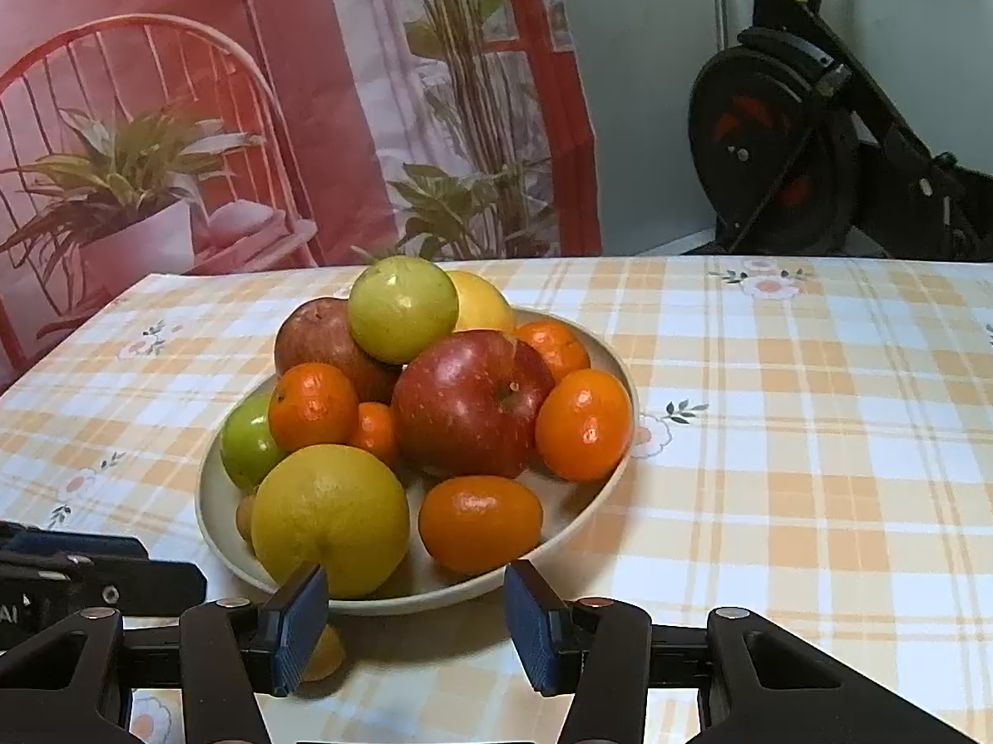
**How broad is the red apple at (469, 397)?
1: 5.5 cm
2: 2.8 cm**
1

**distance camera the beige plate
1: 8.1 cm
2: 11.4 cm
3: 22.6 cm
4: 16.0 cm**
3

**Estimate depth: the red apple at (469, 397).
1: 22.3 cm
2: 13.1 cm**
1

